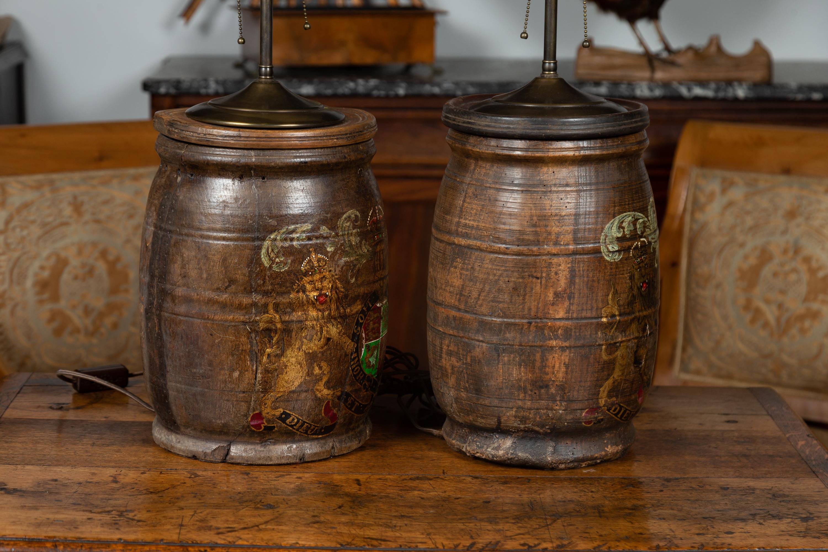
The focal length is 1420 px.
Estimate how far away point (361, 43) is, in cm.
234.2
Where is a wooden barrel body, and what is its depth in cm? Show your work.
Position in the image: (542, 296)
Edges: (537, 465), (547, 140)
Span in the image = √((547 - 537)² + (465 - 140)²) = 325 px
Physical span ≈ 32.7 cm
Distance = focal length · physical span / span in the image = 1420 · 32.7 / 325 = 142.9 cm
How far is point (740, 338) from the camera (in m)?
2.142
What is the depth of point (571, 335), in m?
1.410
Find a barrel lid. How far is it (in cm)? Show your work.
Position in the image: (266, 137)
Edges: (153, 126), (375, 132)
Span in the image = √((375 - 153)² + (132 - 126)²) = 222 px
Physical span ≈ 22.0 cm
Distance = focal length · physical span / span in the image = 1420 · 22.0 / 222 = 140.7 cm
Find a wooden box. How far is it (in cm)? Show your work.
Position in the image: (346, 36)
Edges: (247, 41), (432, 36)
Span in the image = √((432 - 247)² + (41 - 36)²) = 185 px
Physical span ≈ 30.6 cm
Distance = focal length · physical span / span in the image = 1420 · 30.6 / 185 = 234.9 cm
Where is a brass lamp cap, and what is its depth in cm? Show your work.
Position in the image: (265, 109)
Edges: (187, 109), (344, 116)
Span in the image = √((344 - 187)² + (116 - 109)²) = 157 px
Physical span ≈ 15.9 cm
Distance = focal length · physical span / span in the image = 1420 · 15.9 / 157 = 143.8 cm
